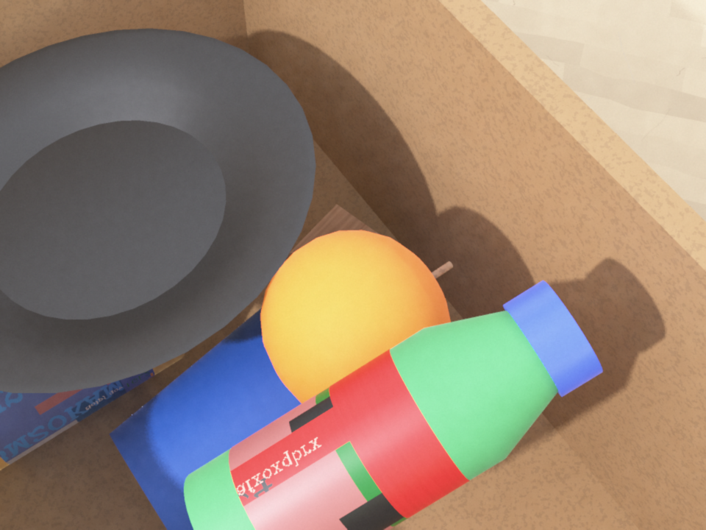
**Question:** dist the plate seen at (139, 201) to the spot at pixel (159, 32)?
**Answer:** ~74mm

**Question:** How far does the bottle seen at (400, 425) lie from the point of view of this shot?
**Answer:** ~248mm

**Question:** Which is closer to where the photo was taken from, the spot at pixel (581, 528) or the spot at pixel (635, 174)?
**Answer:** the spot at pixel (635, 174)

